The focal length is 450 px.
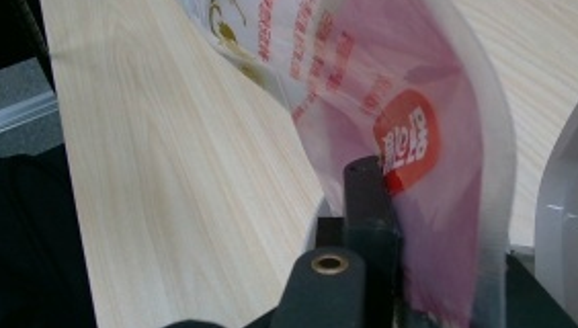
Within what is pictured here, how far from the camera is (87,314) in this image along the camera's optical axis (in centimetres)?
39.6

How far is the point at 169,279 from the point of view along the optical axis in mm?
291

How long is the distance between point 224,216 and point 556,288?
21.8 cm

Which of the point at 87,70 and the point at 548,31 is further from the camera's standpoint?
the point at 87,70

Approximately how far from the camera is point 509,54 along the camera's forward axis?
1.136 ft

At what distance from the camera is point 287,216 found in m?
0.30

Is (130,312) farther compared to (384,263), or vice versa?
(130,312)

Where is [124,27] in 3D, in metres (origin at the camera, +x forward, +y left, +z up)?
(0.473, 0.164, 0.138)

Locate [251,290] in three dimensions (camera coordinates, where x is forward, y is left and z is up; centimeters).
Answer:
(27.5, 2.2, -7.7)

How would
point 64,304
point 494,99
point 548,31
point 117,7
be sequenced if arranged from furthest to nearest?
point 117,7 → point 64,304 → point 548,31 → point 494,99

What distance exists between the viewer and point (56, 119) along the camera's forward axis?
1.36m

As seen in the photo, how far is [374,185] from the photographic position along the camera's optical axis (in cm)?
9.6

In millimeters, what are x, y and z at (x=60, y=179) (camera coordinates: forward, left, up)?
(470, 223, -15)

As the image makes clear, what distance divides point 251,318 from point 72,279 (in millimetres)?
221

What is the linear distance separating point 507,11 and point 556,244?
30.7 centimetres

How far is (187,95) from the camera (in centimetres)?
39.3

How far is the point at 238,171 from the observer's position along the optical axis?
332 millimetres

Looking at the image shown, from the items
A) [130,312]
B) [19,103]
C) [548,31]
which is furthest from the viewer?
[19,103]

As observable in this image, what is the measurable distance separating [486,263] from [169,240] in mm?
274

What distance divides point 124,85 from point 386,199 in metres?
0.38

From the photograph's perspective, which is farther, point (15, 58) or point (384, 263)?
point (15, 58)

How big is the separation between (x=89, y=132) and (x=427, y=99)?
365 mm

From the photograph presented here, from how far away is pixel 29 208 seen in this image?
446 mm
